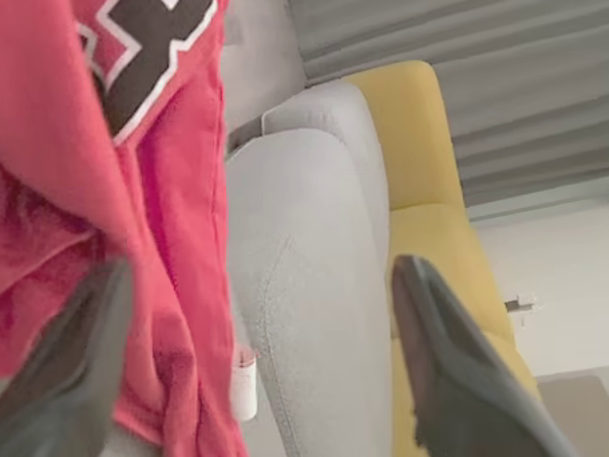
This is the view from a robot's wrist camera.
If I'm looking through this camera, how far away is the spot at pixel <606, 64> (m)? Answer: 3.491 meters.
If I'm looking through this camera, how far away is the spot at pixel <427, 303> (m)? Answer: 0.093 meters.
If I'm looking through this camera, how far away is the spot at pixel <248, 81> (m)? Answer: 2.216 meters.
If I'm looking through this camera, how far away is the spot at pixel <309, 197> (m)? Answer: 1.042 meters.
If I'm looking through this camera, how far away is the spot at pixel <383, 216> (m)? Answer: 2.136 meters.
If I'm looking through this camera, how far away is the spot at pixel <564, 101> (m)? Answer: 3.560 meters.
